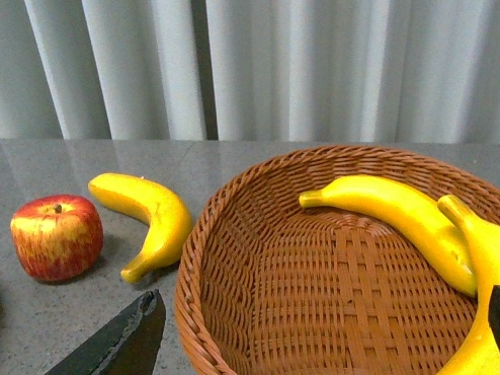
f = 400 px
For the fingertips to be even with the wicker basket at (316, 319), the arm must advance 0.137m.
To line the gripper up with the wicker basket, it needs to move 0.016m to the right.
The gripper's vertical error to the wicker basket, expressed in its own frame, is 0.147m down.
